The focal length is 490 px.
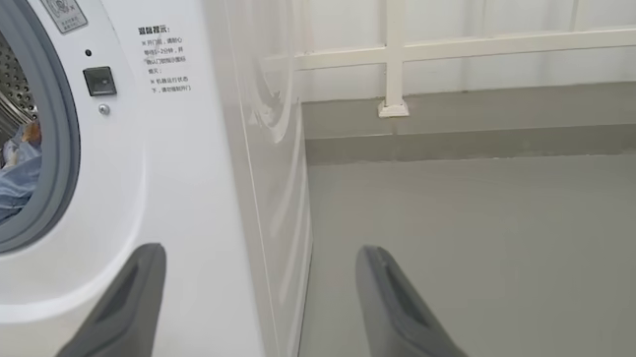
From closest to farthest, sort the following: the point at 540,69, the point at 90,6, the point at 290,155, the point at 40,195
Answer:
the point at 90,6 → the point at 40,195 → the point at 290,155 → the point at 540,69

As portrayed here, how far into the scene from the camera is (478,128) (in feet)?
3.645

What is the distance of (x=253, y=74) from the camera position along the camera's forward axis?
0.425 meters

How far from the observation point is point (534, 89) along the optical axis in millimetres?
1256

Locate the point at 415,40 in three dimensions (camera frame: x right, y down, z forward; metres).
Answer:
(0.217, -0.313, 1.139)

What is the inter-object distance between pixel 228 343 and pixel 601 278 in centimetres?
60.6

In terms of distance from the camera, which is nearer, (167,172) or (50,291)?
(167,172)

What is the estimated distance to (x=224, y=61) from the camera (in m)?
0.343

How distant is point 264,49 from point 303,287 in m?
0.395

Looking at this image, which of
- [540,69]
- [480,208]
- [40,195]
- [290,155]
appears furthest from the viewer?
[540,69]

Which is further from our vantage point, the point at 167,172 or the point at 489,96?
the point at 489,96

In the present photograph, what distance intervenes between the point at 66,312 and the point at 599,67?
1256 millimetres

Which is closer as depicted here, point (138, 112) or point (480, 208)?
point (138, 112)

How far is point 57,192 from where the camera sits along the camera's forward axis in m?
0.399

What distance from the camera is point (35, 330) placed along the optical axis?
467mm

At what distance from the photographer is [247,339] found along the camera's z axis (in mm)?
450

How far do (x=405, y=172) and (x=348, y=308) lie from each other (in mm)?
432

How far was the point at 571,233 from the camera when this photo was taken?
2.910ft

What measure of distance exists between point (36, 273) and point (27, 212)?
7.9 centimetres

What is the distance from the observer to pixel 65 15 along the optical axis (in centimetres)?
32.2

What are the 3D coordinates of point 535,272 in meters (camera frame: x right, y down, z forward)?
(0.334, 0.149, 0.803)

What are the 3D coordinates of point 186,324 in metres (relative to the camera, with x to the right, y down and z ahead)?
(-0.127, 0.141, 0.445)

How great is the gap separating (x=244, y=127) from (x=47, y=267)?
0.256 m
